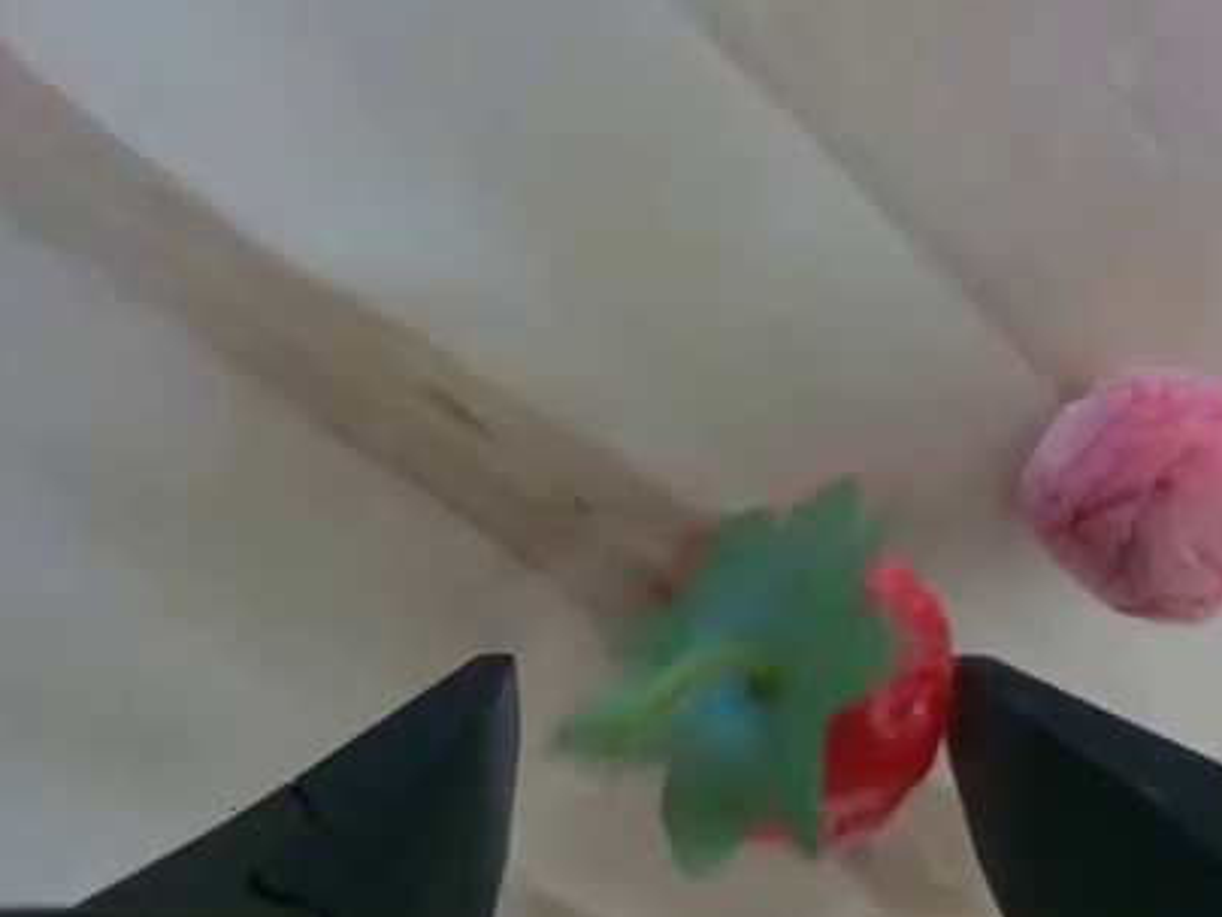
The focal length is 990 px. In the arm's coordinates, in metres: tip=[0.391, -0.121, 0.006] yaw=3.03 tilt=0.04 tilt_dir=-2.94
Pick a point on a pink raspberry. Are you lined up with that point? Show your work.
Pink raspberry: pixel (1169, 491)
Where the gripper would land: (763, 695)
Gap right in the picture ≈ 0.038 m
Gap up in the picture ≈ 0.025 m
Picture right, in the arm's axes = (cos(yaw), sin(yaw)) = (cos(3.03), sin(3.03)) = (-0.994, 0.111)
Picture up, in the arm's axes = (-sin(yaw), cos(yaw)) = (-0.111, -0.994)
Move = gap right × picture right + gap up × picture up = 0.038 × (-0.994, 0.111) + 0.025 × (-0.111, -0.994) = (-0.041, -0.021) m
Goal = tip + move = (0.391, -0.121) + (-0.041, -0.021) = (0.350, -0.142) m
Distance to move = √((-0.041)² + (-0.021)²) = 0.046 m
Lined up (within 0.02 m)? 0.046 ≥ 0.02, so no
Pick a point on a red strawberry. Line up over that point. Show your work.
Red strawberry: pixel (839, 700)
Where the gripper would land: (763, 695)
Gap right in the picture ≈ 0.007 m
Gap up in the picture ≈ 0.005 m
Picture right, in the arm's axes = (cos(yaw), sin(yaw)) = (cos(3.03), sin(3.03)) = (-0.994, 0.111)
Picture up, in the arm's axes = (-sin(yaw), cos(yaw)) = (-0.111, -0.994)
Move = gap right × picture right + gap up × picture up = 0.007 × (-0.994, 0.111) + 0.005 × (-0.111, -0.994) = (-0.008, -0.004) m
Goal = tip + move = (0.391, -0.121) + (-0.008, -0.004) = (0.383, -0.125) m
Distance to move = √((-0.008)² + (-0.004)²) = 0.009 m
Lined up to begin with (within 0.02 m)? 0.009 < 0.02, so yes
